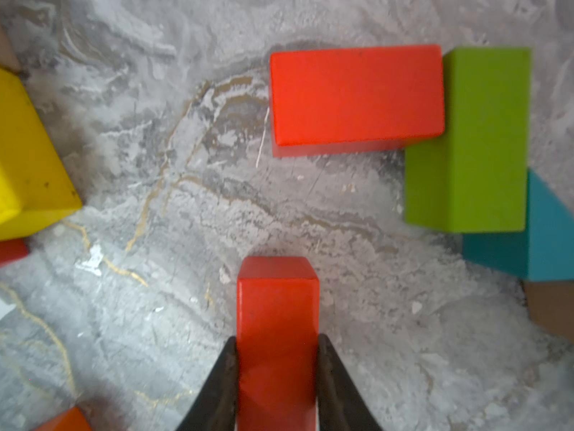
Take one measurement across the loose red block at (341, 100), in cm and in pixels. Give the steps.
True span ≈ 6.1 cm
Edge pixels: (270, 105), (443, 95)
Apparent span = √((443 - 270)² + (105 - 95)²) = 173 px
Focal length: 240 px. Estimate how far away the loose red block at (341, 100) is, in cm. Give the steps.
Depth = focal length × true span / apparent span = 240 × 6.1 / 173 = 8.5 cm
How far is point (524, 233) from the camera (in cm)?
9.0
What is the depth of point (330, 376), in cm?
7.2
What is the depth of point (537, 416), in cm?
12.5
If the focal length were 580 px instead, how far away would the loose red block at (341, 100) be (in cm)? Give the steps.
Depth = focal length × true span / apparent span = 580 × 6.1 / 173 = 20.5 cm
